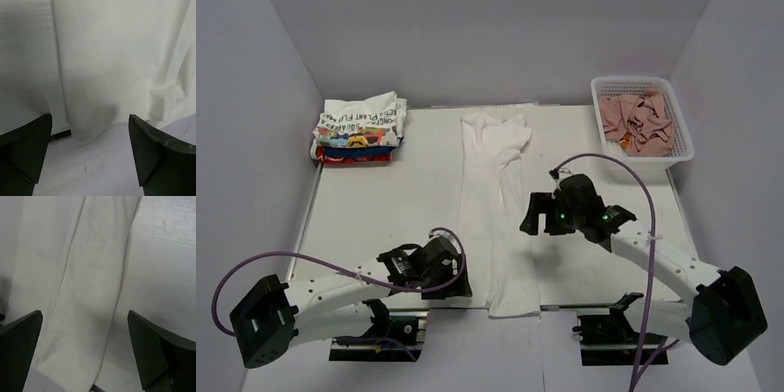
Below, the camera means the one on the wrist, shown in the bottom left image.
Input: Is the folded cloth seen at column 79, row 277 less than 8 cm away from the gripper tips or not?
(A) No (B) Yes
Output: A
